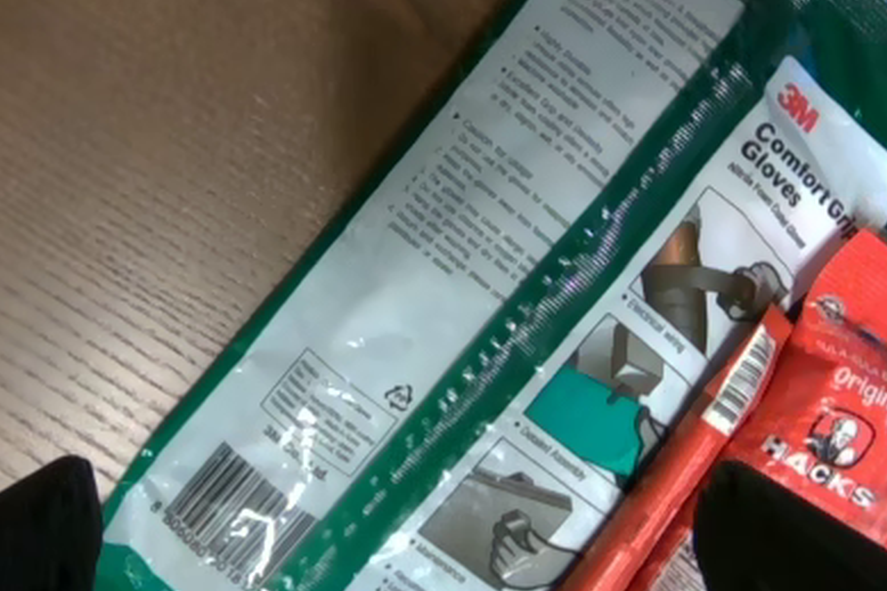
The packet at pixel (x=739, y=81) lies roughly 176 mm from the fingertips.
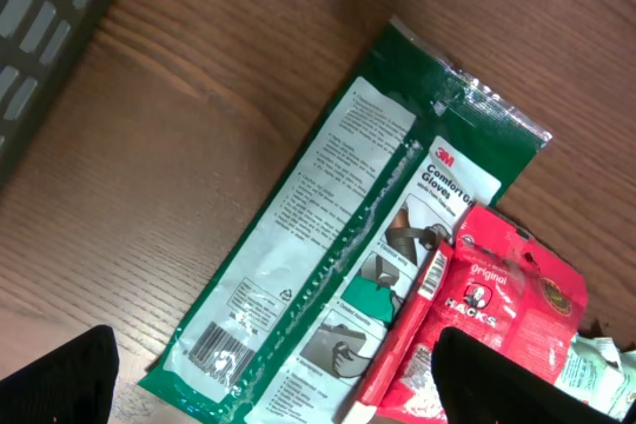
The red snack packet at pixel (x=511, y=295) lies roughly 220 mm from the fingertips.
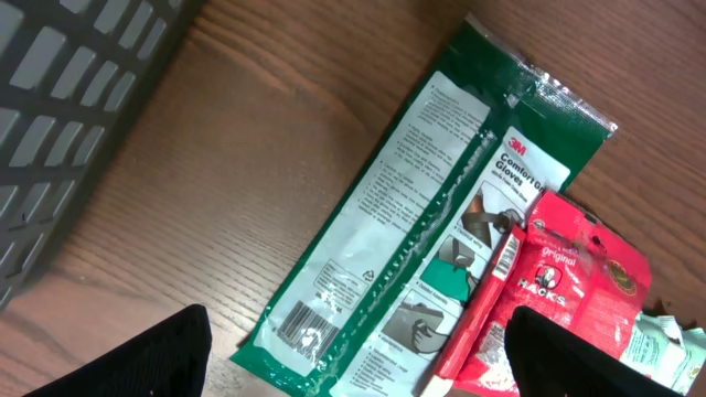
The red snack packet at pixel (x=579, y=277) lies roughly 220 mm from the fingertips.
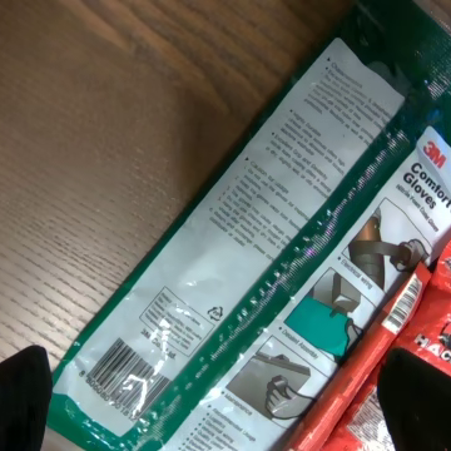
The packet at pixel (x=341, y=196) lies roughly 145 mm from the fingertips.
